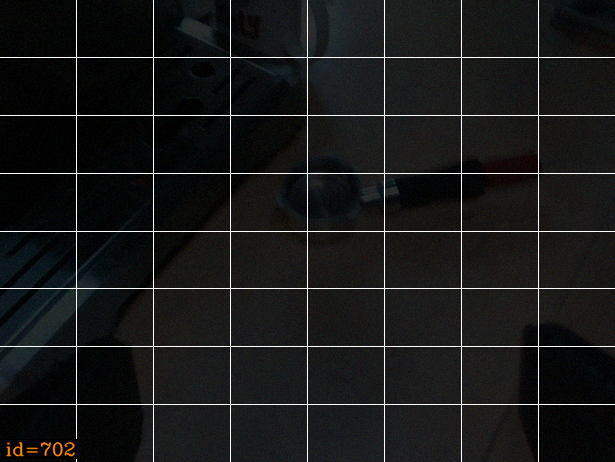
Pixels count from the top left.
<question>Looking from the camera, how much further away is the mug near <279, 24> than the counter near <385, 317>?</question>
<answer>About 10.1 centimeters.</answer>
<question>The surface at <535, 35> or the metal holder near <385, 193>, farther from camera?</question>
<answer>The surface at <535, 35>.</answer>
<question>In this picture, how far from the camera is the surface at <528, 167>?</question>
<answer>About 45.6 centimeters.</answer>
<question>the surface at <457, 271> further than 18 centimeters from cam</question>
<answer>Yes.</answer>
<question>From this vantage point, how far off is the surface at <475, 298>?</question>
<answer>About 41.9 centimeters.</answer>
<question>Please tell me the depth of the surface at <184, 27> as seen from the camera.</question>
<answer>About 48.7 centimeters.</answer>
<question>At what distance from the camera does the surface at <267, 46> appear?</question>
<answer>About 52.7 centimeters.</answer>
